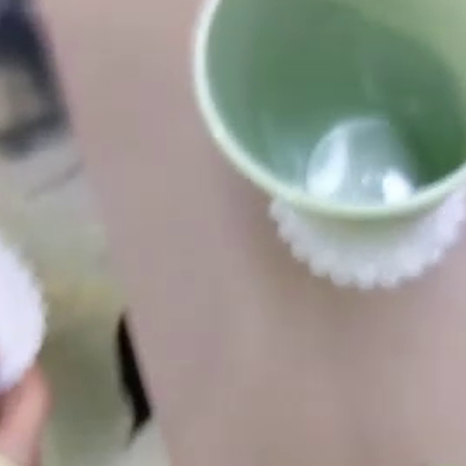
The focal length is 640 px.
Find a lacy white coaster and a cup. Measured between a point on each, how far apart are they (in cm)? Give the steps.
Lacy white coaster: pixel (362, 254), depth ≈ 30.1 cm
Cup: pixel (362, 49), depth ≈ 22.4 cm
Gap in the image plane ≈ 7.6 cm
Depth gap = 30.1 − 22.4 = 7.7 cm
Total distance = √(gap in the image plane² + depth gap²) = √(7.6² + 7.7²) = 10.8 cm
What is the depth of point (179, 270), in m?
0.326
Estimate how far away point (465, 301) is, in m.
0.287
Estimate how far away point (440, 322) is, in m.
0.289
